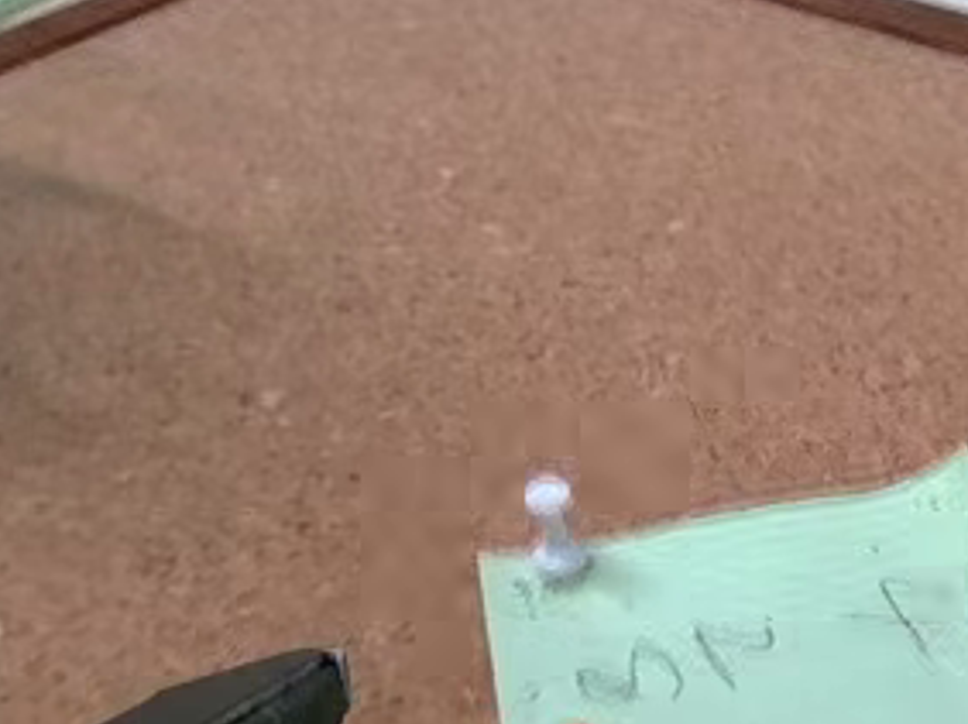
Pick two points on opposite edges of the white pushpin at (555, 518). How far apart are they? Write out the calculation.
Real size ≈ 1.6 cm
Opposite edges: (550, 473), (564, 582)
Apparent size = sqrt((564 - 550)^2 + (582 - 473)^2) = 110 px
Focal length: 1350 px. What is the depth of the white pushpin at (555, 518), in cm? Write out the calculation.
Distance = focal length * real size / apparent size = 1350 * 1.6 / 110 = 19.6 cm
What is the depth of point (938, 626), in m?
0.180
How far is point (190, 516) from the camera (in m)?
0.203
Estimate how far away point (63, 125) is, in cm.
29.9
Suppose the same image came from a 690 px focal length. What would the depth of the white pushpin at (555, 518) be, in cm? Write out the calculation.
Distance = focal length * real size / apparent size = 690 * 1.6 / 110 = 10.0 cm
